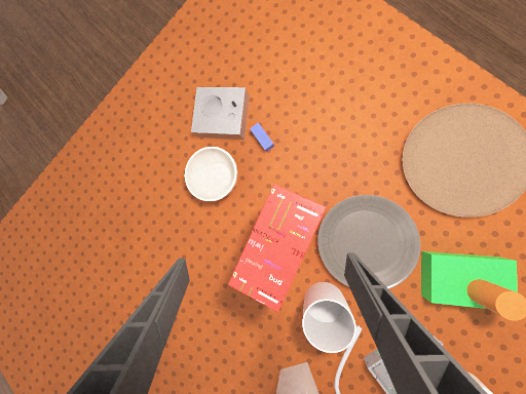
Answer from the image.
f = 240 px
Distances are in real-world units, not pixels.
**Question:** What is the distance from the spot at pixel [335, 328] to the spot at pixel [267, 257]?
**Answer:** 21 centimeters

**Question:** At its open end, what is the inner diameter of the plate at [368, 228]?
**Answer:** 15 centimeters

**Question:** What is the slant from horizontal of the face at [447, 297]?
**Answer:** 0°

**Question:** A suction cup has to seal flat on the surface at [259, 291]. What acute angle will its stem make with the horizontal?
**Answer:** 90°

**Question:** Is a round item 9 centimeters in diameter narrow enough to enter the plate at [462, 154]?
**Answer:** yes

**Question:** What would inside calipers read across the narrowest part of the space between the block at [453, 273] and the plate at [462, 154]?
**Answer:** 6 centimeters

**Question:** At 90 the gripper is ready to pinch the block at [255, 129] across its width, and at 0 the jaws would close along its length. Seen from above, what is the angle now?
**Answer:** 58°

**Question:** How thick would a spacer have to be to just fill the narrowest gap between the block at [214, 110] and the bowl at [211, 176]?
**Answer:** 3 centimeters

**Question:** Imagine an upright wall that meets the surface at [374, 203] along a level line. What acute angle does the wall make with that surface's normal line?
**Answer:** 27°

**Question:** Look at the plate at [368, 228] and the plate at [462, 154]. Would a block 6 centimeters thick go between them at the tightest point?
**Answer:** no

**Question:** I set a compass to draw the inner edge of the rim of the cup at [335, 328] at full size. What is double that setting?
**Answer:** 7 centimeters

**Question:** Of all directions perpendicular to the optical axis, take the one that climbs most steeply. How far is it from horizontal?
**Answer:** 12°

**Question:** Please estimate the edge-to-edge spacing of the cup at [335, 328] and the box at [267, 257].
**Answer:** 4 centimeters

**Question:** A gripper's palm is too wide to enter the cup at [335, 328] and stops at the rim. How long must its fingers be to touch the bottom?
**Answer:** 8 centimeters

